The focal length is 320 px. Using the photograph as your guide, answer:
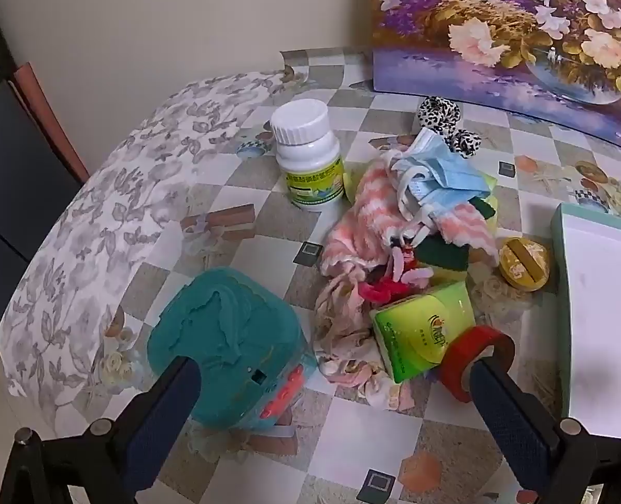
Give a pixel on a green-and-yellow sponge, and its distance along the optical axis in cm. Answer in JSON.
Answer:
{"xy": [443, 249], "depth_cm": 21.1}

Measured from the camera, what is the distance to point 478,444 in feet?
0.552

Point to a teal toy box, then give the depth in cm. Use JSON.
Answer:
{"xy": [231, 342], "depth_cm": 15.7}

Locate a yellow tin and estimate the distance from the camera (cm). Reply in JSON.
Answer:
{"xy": [524, 262], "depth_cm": 22.1}

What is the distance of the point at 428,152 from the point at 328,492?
262mm

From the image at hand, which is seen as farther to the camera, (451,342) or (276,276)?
(276,276)

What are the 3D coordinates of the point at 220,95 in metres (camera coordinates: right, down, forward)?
(-0.181, -0.309, 0.556)

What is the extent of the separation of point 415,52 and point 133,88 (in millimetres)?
813

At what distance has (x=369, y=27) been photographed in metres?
0.455

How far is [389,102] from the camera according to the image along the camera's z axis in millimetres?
422

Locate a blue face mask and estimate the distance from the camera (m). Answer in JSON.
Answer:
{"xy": [438, 171], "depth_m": 0.195}

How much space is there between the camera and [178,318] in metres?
0.173

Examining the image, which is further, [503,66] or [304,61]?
[304,61]

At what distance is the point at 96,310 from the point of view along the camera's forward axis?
0.309 meters

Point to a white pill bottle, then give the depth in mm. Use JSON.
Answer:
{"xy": [309, 156], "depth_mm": 262}

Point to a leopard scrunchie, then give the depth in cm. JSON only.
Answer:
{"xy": [443, 119], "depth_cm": 32.5}

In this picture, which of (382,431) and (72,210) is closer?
(382,431)

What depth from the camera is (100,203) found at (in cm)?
43.5

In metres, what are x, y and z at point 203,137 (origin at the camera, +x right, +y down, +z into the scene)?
(-0.173, -0.184, 0.467)

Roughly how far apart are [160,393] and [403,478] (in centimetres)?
17.8

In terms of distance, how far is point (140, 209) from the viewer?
0.389m

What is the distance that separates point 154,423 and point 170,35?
83.8 cm

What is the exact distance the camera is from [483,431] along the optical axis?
17.3cm
